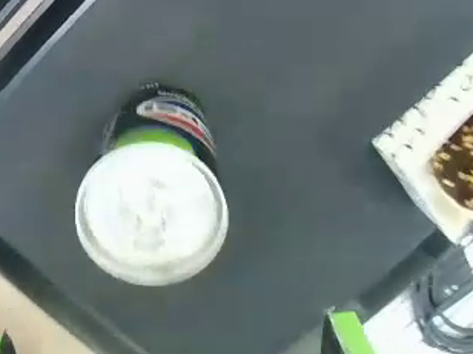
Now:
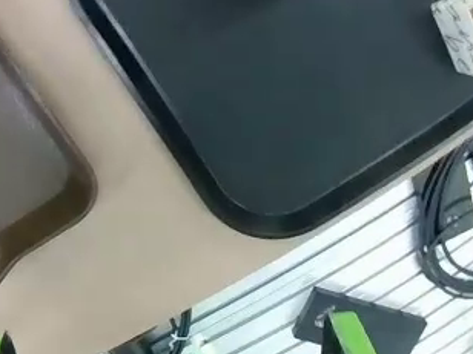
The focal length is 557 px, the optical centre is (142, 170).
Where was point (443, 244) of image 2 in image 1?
[441, 314]
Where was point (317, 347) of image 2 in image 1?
out of view
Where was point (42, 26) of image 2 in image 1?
out of view
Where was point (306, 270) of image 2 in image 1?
out of view
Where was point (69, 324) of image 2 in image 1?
out of view
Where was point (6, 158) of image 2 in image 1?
out of view
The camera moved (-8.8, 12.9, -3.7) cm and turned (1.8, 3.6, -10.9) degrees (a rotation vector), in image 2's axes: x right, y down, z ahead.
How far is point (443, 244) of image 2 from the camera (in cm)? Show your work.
Match in image 1: (441, 314)
Lens distortion: too large to triangulate
Estimated depth ≈ 52.9 cm
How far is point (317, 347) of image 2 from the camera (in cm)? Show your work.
Match in image 1: out of view, so can't triangulate
Estimated depth ≈ 58.8 cm
